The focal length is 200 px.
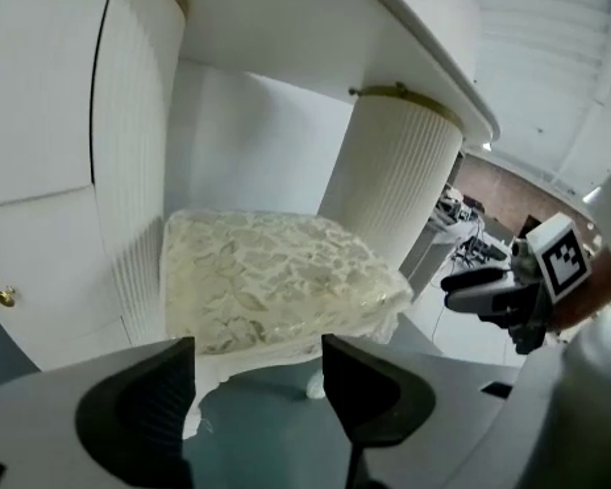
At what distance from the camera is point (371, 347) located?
0.079 metres

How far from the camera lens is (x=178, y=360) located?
0.188ft

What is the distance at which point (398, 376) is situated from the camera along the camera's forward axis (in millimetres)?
57

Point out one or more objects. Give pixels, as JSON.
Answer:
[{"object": "ribbed column", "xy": [397, 178]}, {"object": "door pedestal", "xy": [23, 99]}, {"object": "stool", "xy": [273, 285]}]

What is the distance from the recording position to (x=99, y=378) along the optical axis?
0.030m

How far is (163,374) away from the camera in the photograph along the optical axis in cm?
4.8

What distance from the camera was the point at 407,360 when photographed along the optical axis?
0.066 meters
